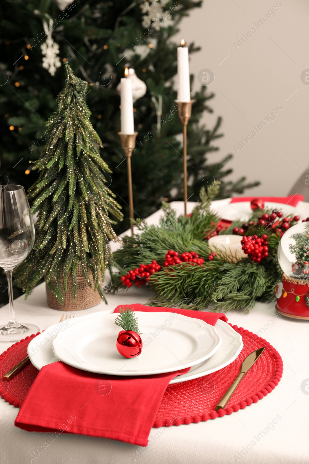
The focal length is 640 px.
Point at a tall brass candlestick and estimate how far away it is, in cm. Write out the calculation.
Location: (185, 120)
Endpoints: (185, 101), (185, 215)
Apparent size = 215 - 101 = 114 px
Physical size ≈ 23.4 cm
Distance from the camera = focal length · physical size / apparent size = 640 · 23.4 / 114 = 131.4 cm
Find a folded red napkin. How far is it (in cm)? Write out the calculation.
Location: (98, 397)
Endpoints: (16, 425), (226, 321)
Apparent size = √((226 - 16)² + (425 - 321)²) = 234 px
Physical size ≈ 26.6 cm
Distance from the camera = focal length · physical size / apparent size = 640 · 26.6 / 234 = 72.8 cm
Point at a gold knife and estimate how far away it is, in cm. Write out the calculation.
Location: (240, 376)
Endpoints: (216, 410), (264, 347)
Apparent size = √((264 - 216)² + (410 - 347)²) = 79 px
Physical size ≈ 9.9 cm
Distance from the camera = focal length · physical size / apparent size = 640 · 9.9 / 79 = 80.2 cm
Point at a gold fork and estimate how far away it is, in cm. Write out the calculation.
Location: (25, 360)
Endpoints: (6, 380), (70, 315)
Apparent size = √((70 - 6)² + (380 - 315)²) = 91 px
Physical size ≈ 11.6 cm
Distance from the camera = focal length · physical size / apparent size = 640 · 11.6 / 91 = 81.6 cm
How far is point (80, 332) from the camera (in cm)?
85.5
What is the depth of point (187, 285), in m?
1.03
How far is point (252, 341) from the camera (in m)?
0.89
